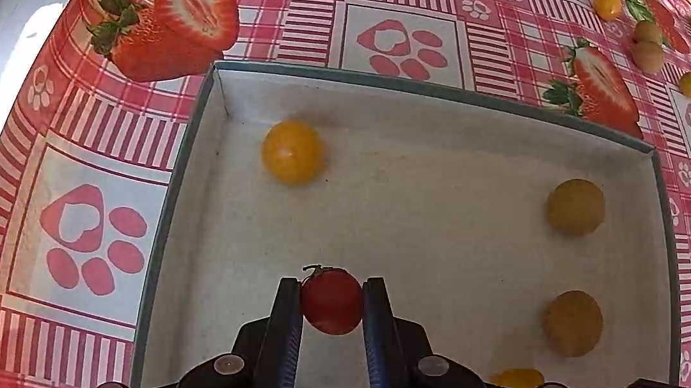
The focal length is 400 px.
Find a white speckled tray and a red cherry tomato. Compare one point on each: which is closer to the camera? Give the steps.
White speckled tray: at (226, 98), depth ≈ 15.9 cm
Red cherry tomato: at (331, 302), depth ≈ 11.3 cm
Compare the depths: 11.3 < 15.9
Closer: red cherry tomato
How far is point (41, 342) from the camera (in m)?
0.114
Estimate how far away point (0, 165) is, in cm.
10.2
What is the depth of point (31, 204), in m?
0.121
